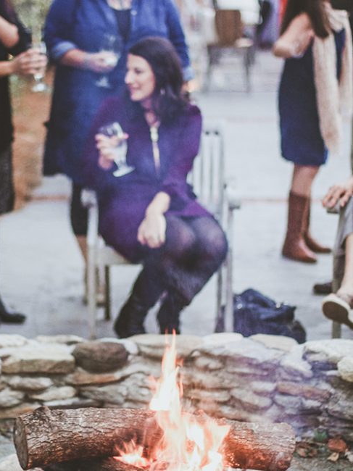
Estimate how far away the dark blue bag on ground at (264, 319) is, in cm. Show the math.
Edge pixels: (233, 323), (306, 331)
Physical size ≈ 33.0 cm
Size in the image = √((306 - 233)² + (331 - 323)²) = 73 px
Focal length ≈ 920 px
Depth = focal length · physical size / size in the image = 920 · 33.0 / 73 = 415.9 cm
